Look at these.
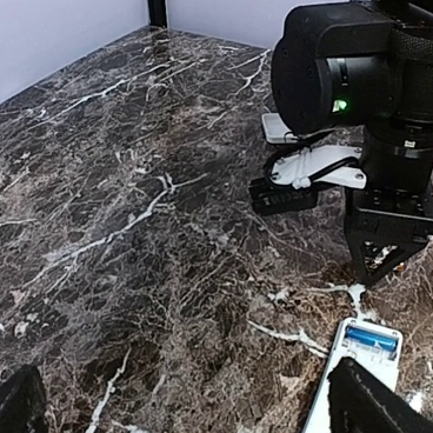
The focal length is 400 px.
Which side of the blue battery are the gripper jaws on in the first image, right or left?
Left
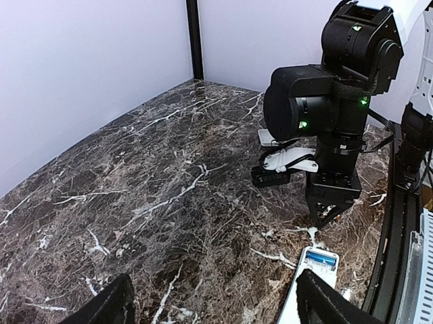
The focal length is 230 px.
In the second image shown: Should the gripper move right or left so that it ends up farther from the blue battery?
Left
